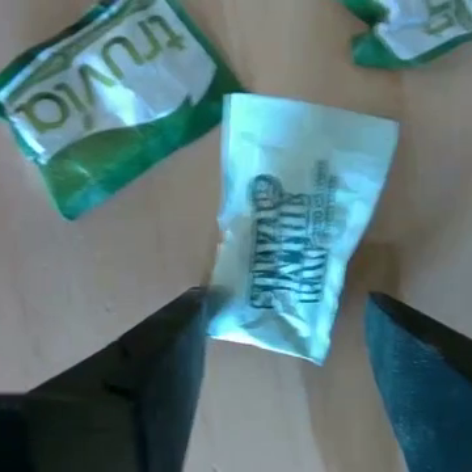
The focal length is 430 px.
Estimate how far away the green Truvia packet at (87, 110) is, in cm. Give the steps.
Actual size ≈ 4.9 cm
Endpoints: (25, 152), (203, 34)
Size in pixels = √((203 - 25)² + (152 - 34)²) = 214 px
Depth = focal length · actual size / size in pixels = 430 · 4.9 / 214 = 9.8 cm
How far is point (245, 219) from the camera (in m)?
0.104
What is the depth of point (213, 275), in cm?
10.7
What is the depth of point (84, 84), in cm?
9.5
